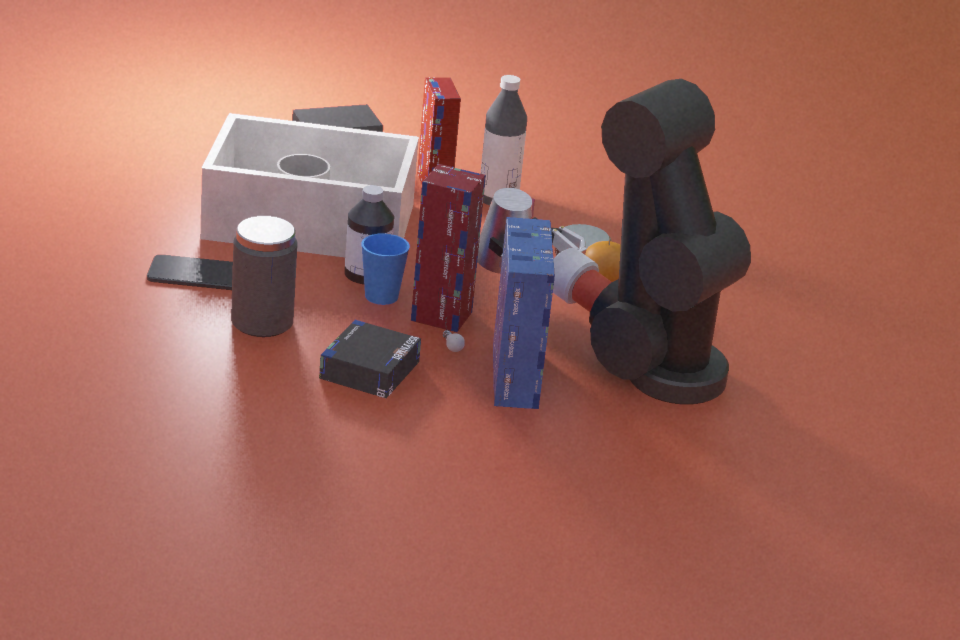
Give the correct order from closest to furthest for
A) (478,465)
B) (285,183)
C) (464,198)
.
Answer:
(478,465)
(464,198)
(285,183)

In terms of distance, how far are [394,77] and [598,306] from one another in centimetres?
99.8

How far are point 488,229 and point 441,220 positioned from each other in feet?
0.426

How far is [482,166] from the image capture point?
3.368 meters

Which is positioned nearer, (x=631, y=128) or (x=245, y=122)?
(x=631, y=128)

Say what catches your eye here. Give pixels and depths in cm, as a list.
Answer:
- box (523, 313): 278.8 cm
- cup (383, 267): 303.4 cm

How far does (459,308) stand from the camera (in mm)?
3003

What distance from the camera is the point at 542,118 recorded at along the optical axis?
145.38 inches

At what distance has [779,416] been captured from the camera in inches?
114.29

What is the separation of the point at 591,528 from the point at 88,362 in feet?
2.420

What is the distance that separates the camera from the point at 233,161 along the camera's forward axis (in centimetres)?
333.3

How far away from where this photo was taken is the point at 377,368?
2843 mm

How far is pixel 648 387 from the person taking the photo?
2909 mm

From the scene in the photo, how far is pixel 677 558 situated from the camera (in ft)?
8.511

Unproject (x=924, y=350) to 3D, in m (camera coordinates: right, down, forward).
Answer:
(0.652, 0.045, 3.098)

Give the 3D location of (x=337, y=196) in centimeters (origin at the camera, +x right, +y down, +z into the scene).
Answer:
(-21.2, -18.3, 313.9)

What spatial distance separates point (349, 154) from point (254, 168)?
0.512 ft

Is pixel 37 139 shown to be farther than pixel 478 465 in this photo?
Yes
